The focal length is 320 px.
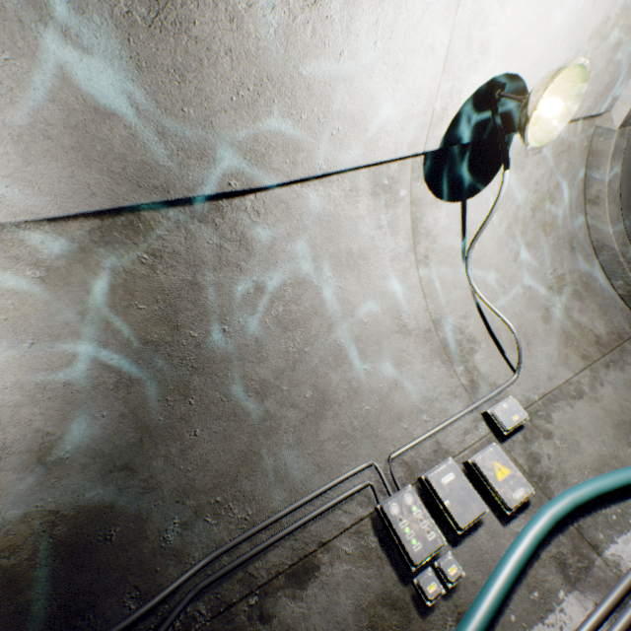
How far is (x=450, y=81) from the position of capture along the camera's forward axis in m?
2.05

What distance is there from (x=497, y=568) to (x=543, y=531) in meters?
0.43

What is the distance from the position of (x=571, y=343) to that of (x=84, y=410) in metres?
4.24

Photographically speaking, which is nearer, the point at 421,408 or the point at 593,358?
the point at 421,408

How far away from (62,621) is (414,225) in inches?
132

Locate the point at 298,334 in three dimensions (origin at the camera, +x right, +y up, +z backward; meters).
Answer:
(-0.13, -0.15, -2.42)

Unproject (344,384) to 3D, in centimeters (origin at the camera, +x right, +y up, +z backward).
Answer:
(23, -55, -253)

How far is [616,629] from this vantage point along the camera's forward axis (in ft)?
6.12

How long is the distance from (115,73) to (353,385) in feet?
7.53

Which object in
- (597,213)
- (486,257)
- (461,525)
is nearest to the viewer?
(461,525)

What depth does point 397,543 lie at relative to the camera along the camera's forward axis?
2.08 metres

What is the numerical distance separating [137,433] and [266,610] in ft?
4.31

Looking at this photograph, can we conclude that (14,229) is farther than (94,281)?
No

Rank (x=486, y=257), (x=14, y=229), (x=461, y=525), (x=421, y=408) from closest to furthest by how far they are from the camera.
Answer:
(x=14, y=229) → (x=461, y=525) → (x=421, y=408) → (x=486, y=257)

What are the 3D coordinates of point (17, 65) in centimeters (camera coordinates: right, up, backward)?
(-108, 91, -114)

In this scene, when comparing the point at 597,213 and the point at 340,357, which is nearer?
the point at 340,357

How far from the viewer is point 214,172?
1.71m

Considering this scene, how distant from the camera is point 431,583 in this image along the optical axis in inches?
77.2

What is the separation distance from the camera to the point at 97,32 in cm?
118

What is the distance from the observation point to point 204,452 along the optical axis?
2107mm

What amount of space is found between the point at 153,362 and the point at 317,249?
136 centimetres

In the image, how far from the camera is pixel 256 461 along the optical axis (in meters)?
2.20

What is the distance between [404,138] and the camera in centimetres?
216
